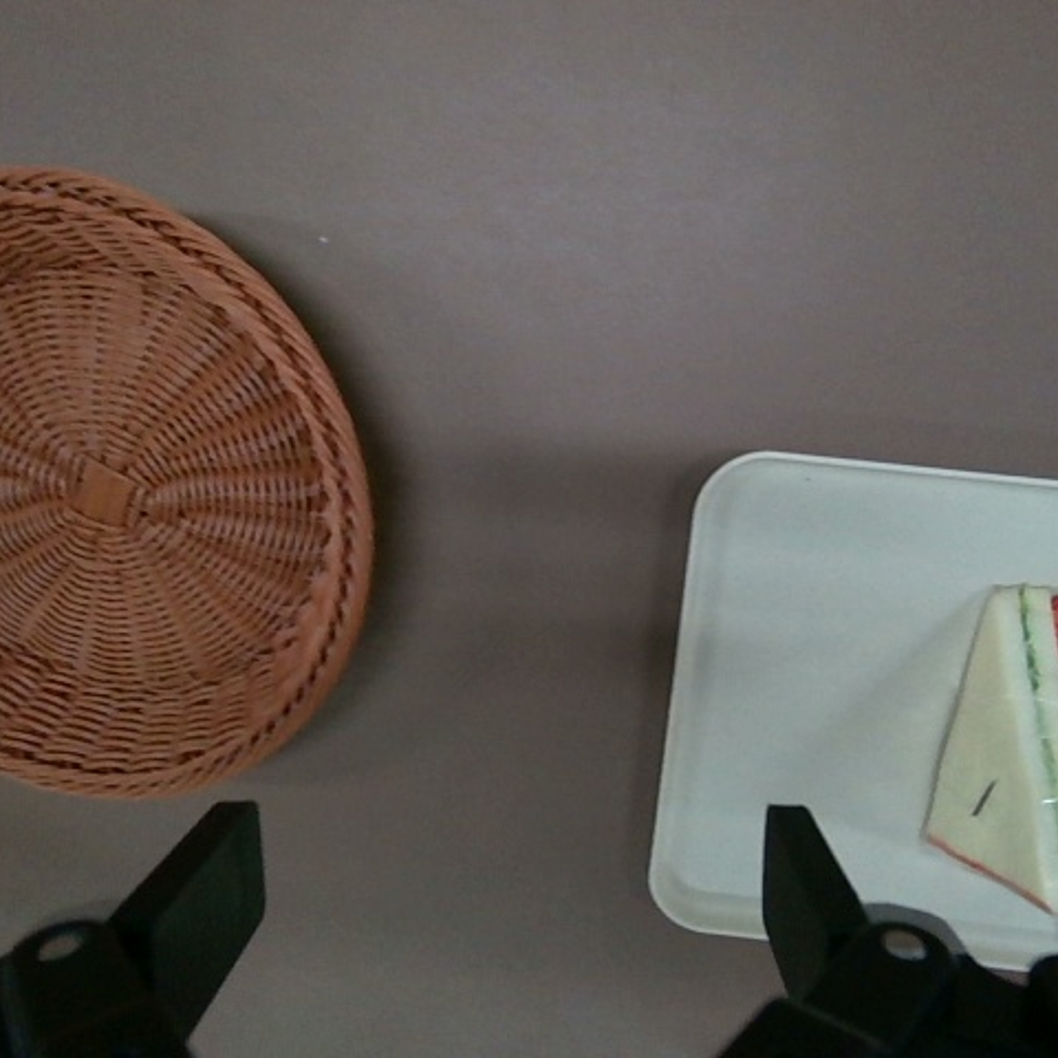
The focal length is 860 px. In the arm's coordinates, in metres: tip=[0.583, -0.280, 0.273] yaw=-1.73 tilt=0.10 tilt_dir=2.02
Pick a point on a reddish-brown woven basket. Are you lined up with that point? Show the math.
Reddish-brown woven basket: pixel (124, 516)
Where the gripper would land: (601, 525)
Error right in the image ≈ -0.238 m
Error up in the image ≈ 0.005 m
Image right, in the arm's axes = (cos(yaw), sin(yaw)) = (cos(-1.73), sin(-1.73)) = (-0.159, -0.987)
Image up, in the arm's axes = (-sin(yaw), cos(yaw)) = (0.987, -0.159)
Move = error right × image right + error up × image up = -0.238 × (-0.159, -0.987) + 0.005 × (0.987, -0.159) = (0.043, 0.234) m
Target = tip + move = (0.583, -0.280) + (0.043, 0.234) = (0.626, -0.046) m
Distance to move = √(0.043² + 0.234²) = 0.238 m
Lined up (within 0.02 m)? 0.238 ≥ 0.02, so no
